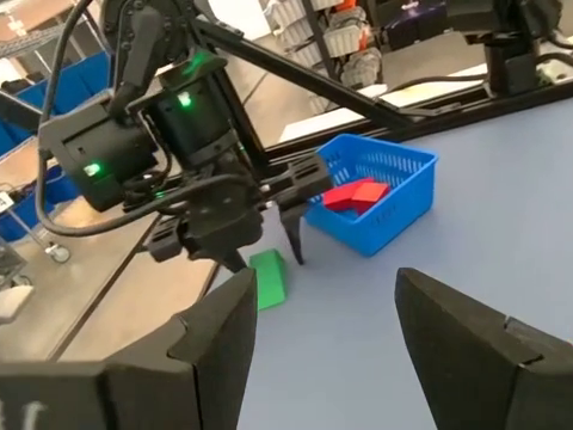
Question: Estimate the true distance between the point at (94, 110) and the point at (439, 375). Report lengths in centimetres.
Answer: 29.1 cm

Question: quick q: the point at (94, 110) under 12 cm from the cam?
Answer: no

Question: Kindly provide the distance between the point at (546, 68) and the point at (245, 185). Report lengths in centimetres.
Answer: 40.2 cm

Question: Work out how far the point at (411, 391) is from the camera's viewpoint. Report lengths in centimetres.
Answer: 25.2 cm

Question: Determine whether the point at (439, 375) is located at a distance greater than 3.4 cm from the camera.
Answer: yes

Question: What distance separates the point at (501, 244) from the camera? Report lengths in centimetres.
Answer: 31.4 cm

